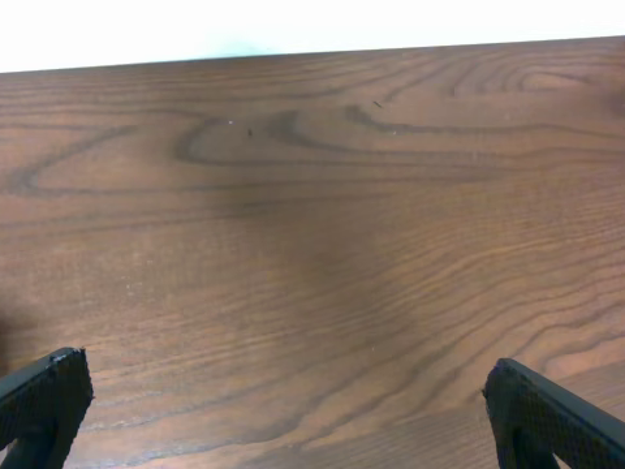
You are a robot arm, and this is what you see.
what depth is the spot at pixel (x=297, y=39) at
40.3 cm
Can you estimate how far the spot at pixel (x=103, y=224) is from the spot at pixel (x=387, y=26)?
32.3 cm
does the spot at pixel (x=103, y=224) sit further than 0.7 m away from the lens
No
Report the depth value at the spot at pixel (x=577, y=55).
51.4 cm
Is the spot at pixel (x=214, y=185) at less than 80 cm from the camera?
Yes
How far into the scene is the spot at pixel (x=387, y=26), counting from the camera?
41.7 cm
